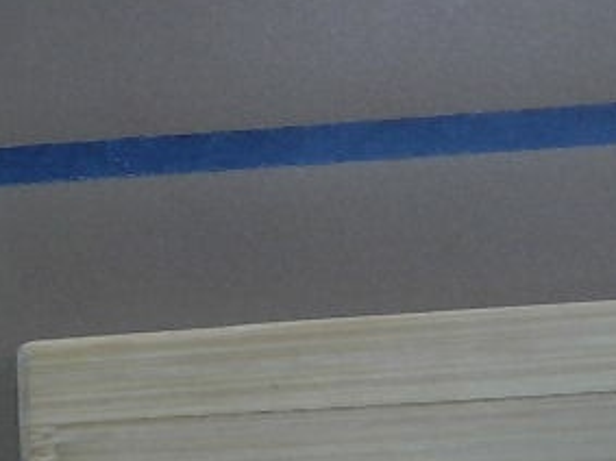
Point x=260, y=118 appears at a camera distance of 0.252 metres.
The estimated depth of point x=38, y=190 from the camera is 0.248 metres.
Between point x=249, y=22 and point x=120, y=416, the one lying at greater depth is point x=249, y=22.
